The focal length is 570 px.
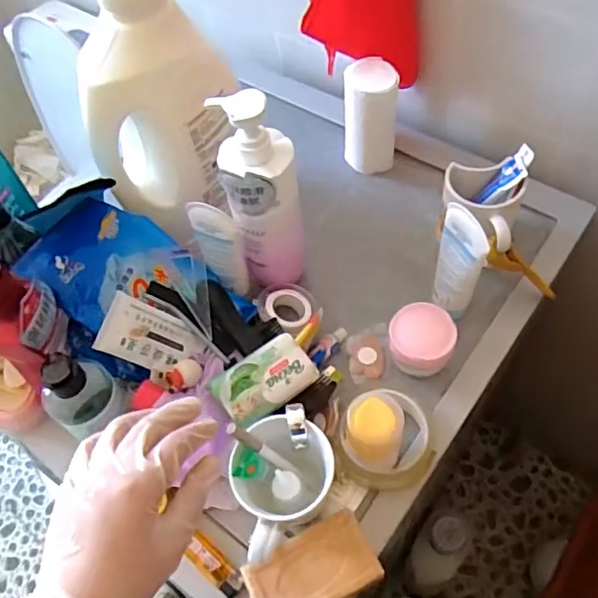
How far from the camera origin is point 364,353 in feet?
1.917

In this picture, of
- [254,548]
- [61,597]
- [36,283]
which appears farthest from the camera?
[36,283]

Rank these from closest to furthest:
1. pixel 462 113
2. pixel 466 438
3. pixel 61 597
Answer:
pixel 61 597 < pixel 462 113 < pixel 466 438

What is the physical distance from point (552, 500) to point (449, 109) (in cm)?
91.7

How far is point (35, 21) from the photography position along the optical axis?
1.002 metres

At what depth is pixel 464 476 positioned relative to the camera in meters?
1.254

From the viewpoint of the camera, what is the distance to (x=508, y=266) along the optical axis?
58.4 centimetres

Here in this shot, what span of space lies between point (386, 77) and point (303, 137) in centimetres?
16.6

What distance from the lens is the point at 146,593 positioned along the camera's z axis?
31.1 centimetres

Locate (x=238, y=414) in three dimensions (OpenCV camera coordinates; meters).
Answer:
(-0.053, 0.100, 0.490)

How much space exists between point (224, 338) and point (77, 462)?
0.732 feet

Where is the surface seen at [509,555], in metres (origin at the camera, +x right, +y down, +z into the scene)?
(0.446, 0.545, 1.200)

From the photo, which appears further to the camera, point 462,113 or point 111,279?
point 462,113

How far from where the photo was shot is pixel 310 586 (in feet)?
1.503

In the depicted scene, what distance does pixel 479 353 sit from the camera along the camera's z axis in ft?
1.895

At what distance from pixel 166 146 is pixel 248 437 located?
31.0cm

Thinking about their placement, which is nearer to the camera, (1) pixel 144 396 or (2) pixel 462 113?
(1) pixel 144 396

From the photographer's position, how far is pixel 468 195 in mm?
610

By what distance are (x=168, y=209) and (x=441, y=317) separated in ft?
1.013

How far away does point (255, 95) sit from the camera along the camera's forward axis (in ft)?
1.536

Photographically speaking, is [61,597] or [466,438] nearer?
[61,597]

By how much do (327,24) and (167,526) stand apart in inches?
21.28

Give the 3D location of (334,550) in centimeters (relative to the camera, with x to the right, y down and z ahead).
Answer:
(2.9, 21.1, 47.4)
